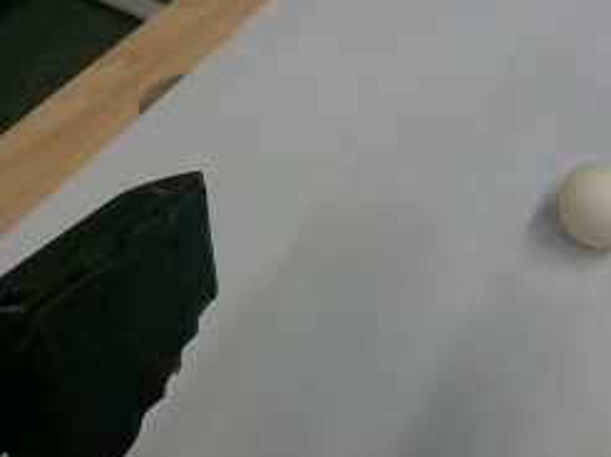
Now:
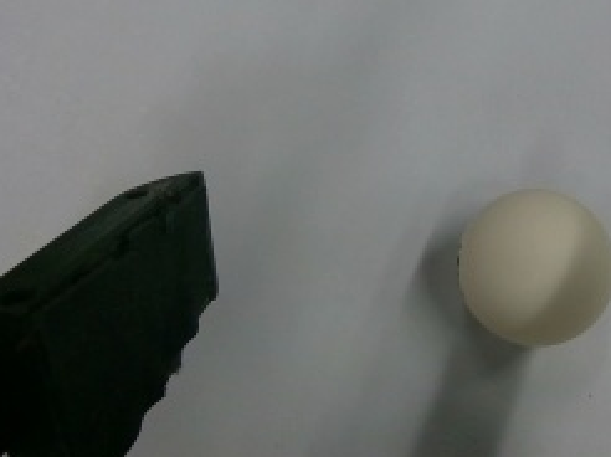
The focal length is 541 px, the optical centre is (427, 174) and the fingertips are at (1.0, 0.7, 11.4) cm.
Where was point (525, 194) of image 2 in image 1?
[594, 166]
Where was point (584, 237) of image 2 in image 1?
out of view
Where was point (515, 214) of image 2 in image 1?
[589, 174]
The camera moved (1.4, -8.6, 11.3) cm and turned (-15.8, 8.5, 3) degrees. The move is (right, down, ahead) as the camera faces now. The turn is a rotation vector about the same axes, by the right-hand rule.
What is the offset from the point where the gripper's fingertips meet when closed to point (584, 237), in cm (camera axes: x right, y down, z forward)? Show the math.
Same point in image 1: out of view, so can't triangulate
Estimated depth ~ 12.7 cm
Right of the camera = (x - centre x) * depth / focal length = (584 - 427) * 12.7 / 541 = 3.7 cm
Down from the camera = (y - centre y) * depth / focal length = (237 - 174) * 12.7 / 541 = 1.5 cm
Offset = (right, down, depth) - fingertips = (3.7, 1.5, 12.7) - (1.0, 0.7, 11.4) = (2.7, 0.8, 1.3) cm
Between the fingers? maybe
